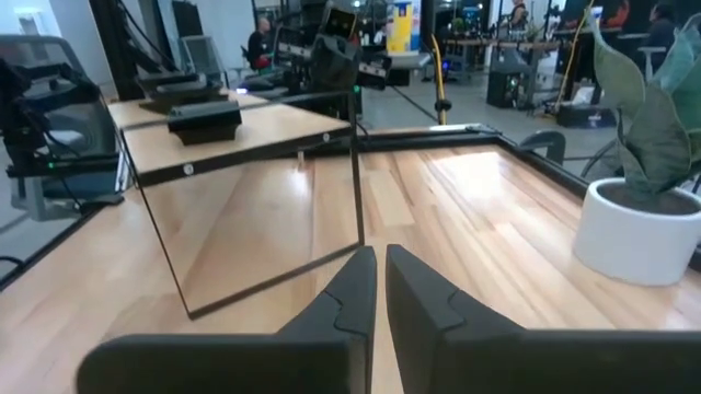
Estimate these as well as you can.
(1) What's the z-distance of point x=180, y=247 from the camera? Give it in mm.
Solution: 441 mm
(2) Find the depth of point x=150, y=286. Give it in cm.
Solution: 37.4 cm
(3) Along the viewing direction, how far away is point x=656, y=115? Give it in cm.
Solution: 28.7 cm
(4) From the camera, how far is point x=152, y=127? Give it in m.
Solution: 0.378 m
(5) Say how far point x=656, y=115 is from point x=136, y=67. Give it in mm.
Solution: 751 mm
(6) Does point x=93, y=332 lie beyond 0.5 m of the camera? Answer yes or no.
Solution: no
